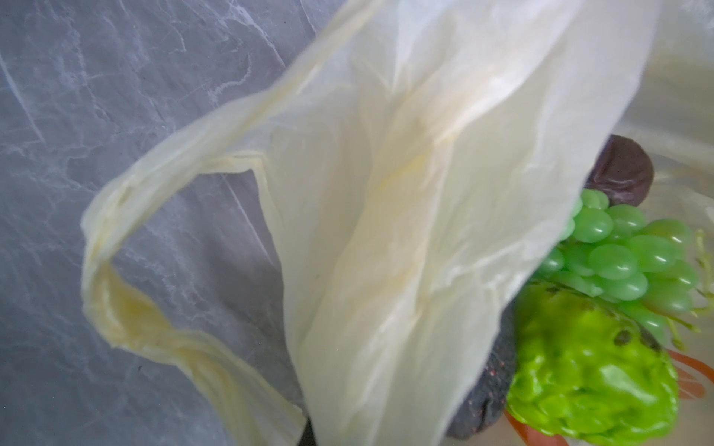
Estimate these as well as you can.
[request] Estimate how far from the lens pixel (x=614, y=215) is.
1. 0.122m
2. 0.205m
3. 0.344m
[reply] 1
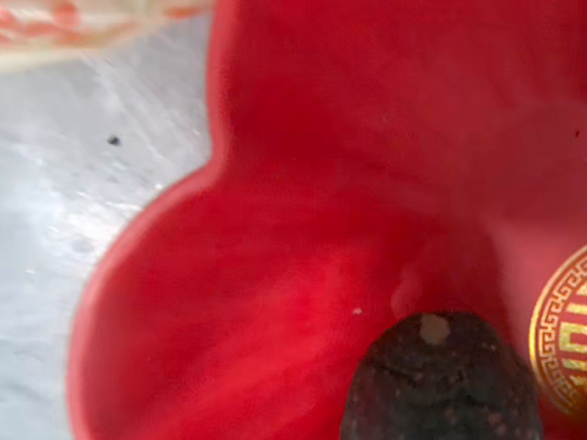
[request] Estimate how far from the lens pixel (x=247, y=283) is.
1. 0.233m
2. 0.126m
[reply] 2
